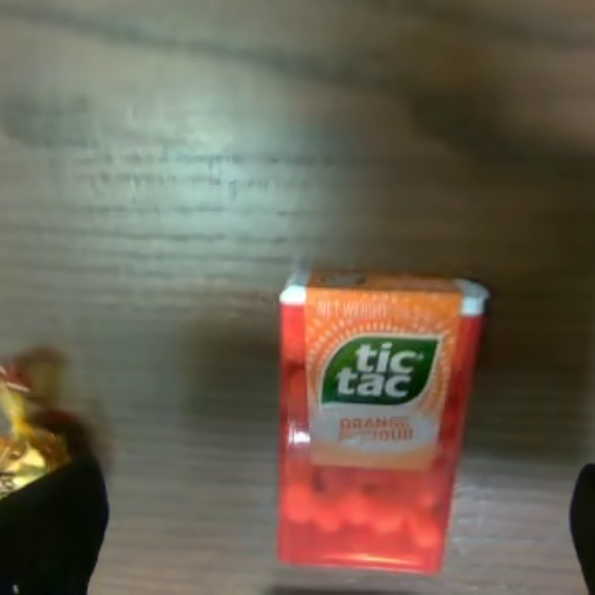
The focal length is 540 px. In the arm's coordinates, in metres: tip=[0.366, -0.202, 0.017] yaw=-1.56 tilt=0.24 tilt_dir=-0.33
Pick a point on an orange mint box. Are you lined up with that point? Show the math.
Orange mint box: at (380, 331)
Spot straight below the gripper: (327, 452)
Gap right in the image ≈ 0.010 m
Gap up in the image ≈ 0.027 m
Image right, in the arm's axes = (cos(yaw), sin(yaw)) = (cos(-1.56), sin(-1.56)) = (0.011, -1.000)
Image up, in the arm's axes = (-sin(yaw), cos(yaw)) = (1.000, 0.011)
Move = gap right × image right + gap up × image up = 0.010 × (0.011, -1.000) + 0.027 × (1.000, 0.011) = (0.027, -0.010) m
Target = tip + move = (0.366, -0.202) + (0.027, -0.010) = (0.393, -0.212) m
Length of the move = √(0.027² + (-0.010)²) = 0.029 m
Lined up (within 0.02 m)? 0.029 ≥ 0.02, so no
